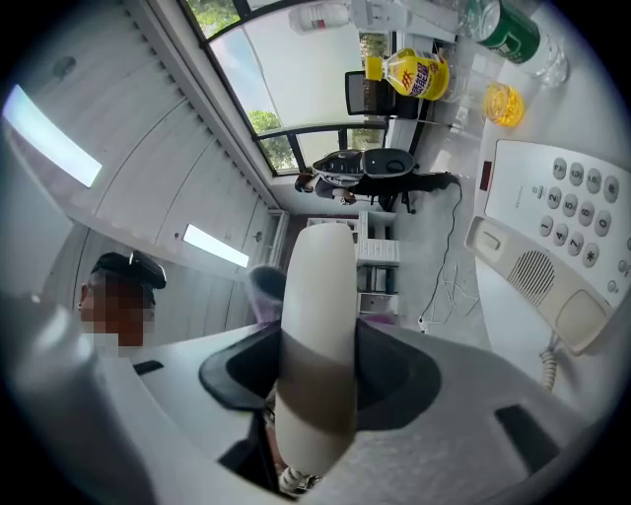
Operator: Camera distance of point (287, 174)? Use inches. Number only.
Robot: 115.8
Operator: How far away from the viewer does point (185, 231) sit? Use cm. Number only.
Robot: 127.1
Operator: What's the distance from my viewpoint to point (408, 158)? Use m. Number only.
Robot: 1.088
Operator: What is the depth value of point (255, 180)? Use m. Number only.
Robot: 2.706
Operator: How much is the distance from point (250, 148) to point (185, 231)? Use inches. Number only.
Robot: 71.8
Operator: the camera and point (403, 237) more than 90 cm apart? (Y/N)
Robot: Y
